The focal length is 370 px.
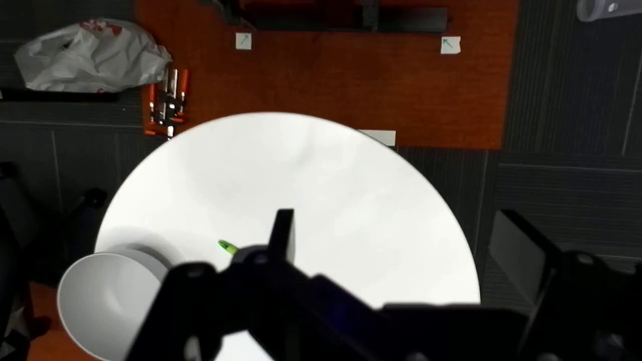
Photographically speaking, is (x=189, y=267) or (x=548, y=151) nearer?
(x=189, y=267)

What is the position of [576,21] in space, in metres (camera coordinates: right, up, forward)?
(0.773, 0.494, 1.128)

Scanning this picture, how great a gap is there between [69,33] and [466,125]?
123.5 cm

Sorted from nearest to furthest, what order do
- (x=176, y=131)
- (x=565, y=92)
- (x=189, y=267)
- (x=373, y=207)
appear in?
(x=189, y=267) → (x=373, y=207) → (x=565, y=92) → (x=176, y=131)

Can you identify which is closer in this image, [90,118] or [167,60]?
[167,60]

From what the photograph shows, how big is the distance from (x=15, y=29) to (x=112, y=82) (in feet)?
1.774

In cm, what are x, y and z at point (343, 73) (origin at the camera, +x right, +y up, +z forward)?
(6.8, 36.6, 123.4)

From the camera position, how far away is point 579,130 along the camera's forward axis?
3.927 ft

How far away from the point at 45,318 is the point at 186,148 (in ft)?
5.024

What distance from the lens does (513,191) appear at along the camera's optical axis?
4.134 ft

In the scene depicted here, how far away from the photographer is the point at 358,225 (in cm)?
53.2

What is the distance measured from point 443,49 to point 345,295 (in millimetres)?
1244

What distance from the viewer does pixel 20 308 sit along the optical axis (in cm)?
125.1

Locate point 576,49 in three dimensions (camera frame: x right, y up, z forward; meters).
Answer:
(0.787, 0.413, 1.146)

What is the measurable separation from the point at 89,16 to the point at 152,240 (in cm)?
112.6

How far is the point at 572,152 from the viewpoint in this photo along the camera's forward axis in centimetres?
121.3

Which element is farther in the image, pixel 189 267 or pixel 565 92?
pixel 565 92

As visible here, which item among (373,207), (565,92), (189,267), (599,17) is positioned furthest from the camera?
(565,92)

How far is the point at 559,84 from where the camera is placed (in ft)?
3.849

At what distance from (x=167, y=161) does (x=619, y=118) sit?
1348 millimetres

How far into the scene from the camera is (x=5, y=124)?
55.74 inches

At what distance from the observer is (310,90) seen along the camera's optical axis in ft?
4.127

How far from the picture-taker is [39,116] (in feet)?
4.573
